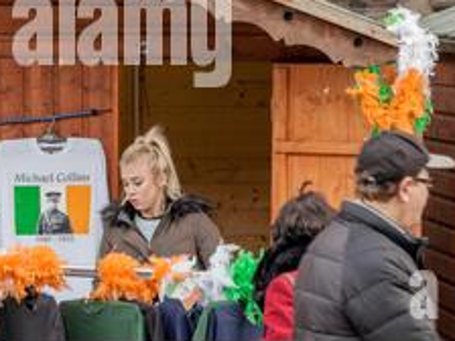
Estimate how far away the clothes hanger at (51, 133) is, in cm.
1034.4
